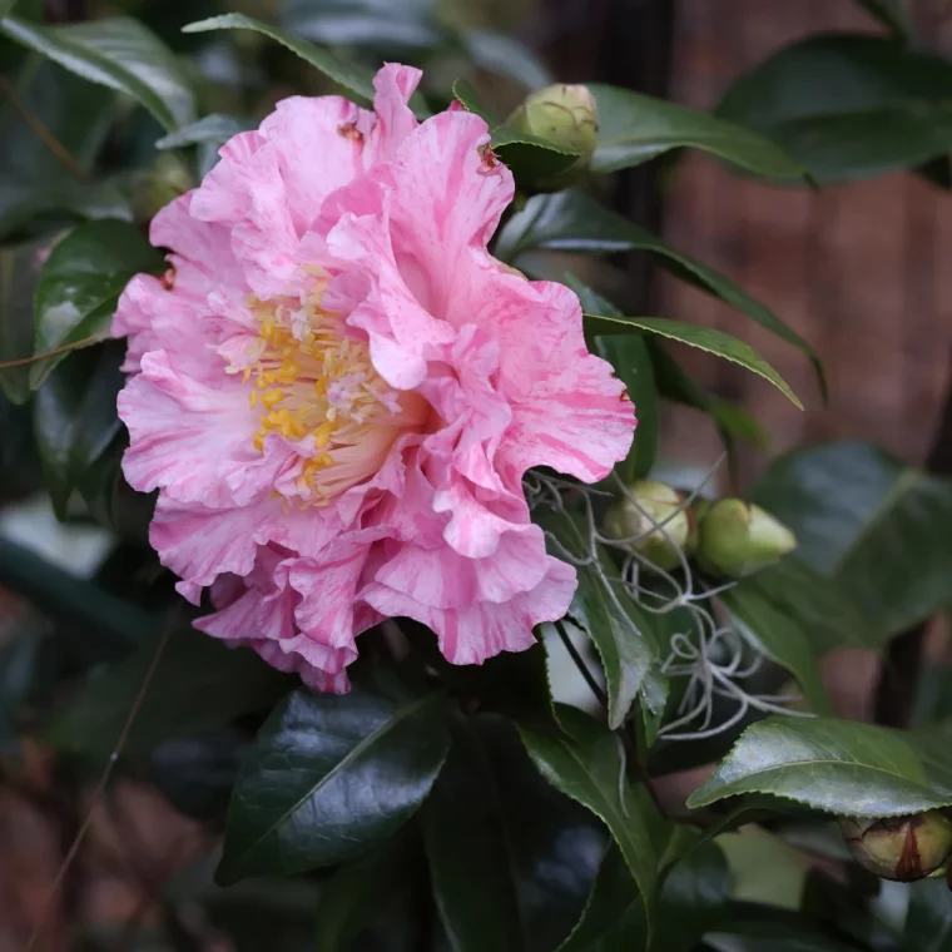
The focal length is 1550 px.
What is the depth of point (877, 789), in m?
0.254
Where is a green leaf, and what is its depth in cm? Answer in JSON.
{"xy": [624, 236], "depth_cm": 30.9}
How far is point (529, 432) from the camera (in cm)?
24.8
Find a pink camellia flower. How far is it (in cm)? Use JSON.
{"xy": [358, 391], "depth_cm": 26.0}
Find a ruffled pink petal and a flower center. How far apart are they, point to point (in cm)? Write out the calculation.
Ruffled pink petal: at (485, 615), depth: about 25.0 cm
Flower center: at (323, 395), depth: about 26.7 cm
Gap in the image plane: about 4.6 cm
Depth gap = 26.7 - 25.0 = 1.7 cm
Straight-line distance = sqrt(gap in the image plane^2 + depth gap^2) = sqrt(4.6^2 + 1.7^2) = 4.9 cm
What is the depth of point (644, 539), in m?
0.287
